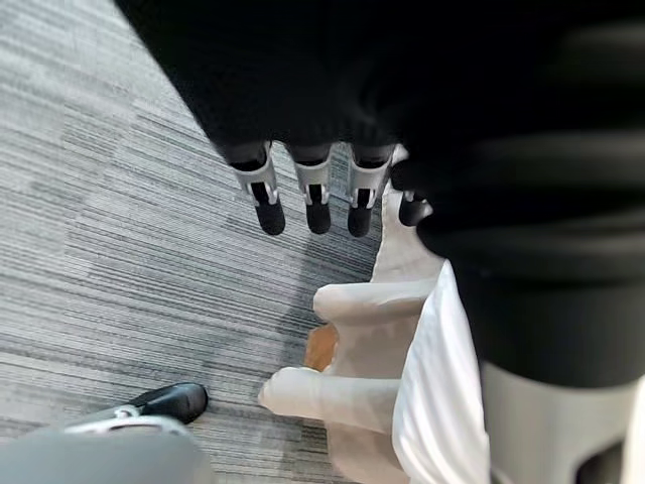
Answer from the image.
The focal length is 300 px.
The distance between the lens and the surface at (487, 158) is 5.5 centimetres.
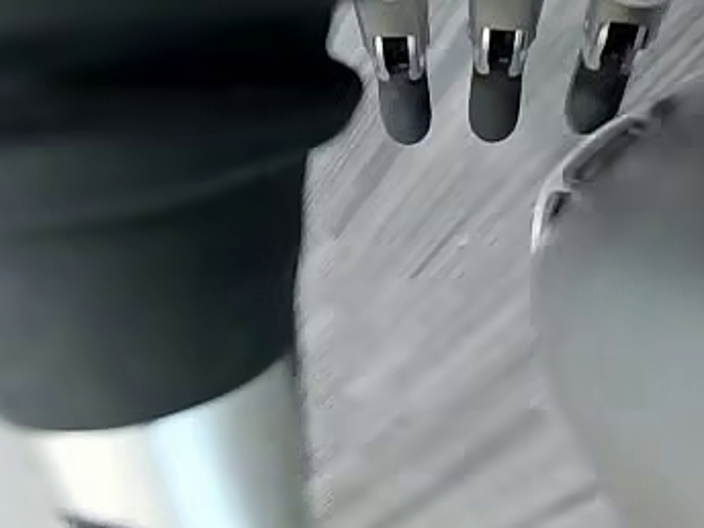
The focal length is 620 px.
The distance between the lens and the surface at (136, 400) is 7.5 centimetres.
